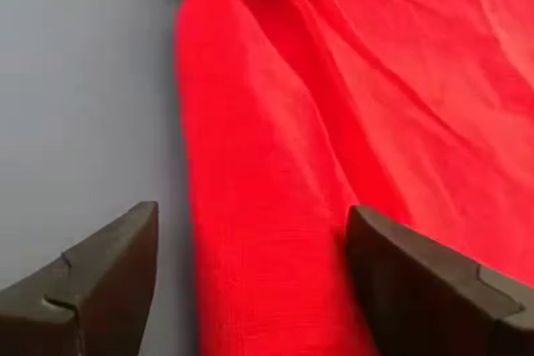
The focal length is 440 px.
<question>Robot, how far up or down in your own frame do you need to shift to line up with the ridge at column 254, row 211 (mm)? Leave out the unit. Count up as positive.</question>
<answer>1</answer>
